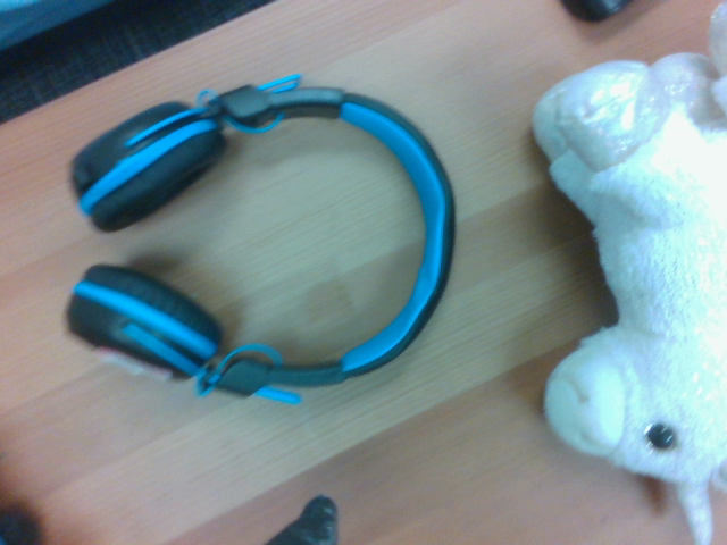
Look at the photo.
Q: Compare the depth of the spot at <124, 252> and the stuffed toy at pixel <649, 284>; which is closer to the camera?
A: stuffed toy at pixel <649, 284>
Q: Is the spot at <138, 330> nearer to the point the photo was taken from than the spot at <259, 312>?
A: yes
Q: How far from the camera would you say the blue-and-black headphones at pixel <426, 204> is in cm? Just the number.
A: 31.2
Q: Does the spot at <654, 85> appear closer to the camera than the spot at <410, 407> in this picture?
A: yes
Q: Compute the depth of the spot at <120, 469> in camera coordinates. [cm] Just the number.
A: 32.6
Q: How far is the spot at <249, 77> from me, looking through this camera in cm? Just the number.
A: 33.0
